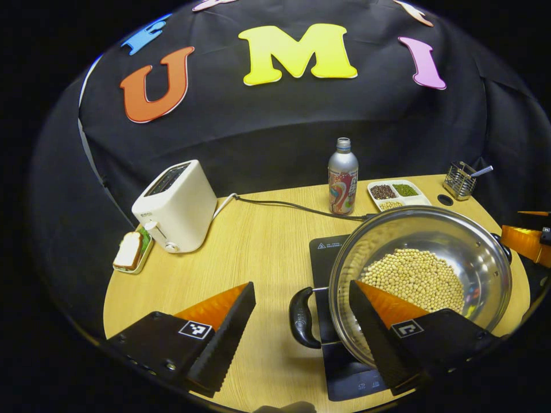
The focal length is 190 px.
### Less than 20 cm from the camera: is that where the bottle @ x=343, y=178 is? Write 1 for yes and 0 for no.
0

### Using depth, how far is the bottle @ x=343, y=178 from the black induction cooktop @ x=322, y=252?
About 16.5 cm.

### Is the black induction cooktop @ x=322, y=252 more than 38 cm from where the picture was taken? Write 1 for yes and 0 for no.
0

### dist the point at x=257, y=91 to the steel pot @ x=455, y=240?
About 60.6 cm.

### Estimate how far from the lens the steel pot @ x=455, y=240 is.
About 17.2 cm.

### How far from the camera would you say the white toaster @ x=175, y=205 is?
About 33.2 cm.

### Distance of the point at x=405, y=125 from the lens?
About 44.9 cm.

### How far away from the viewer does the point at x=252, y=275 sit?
About 32.4 cm.

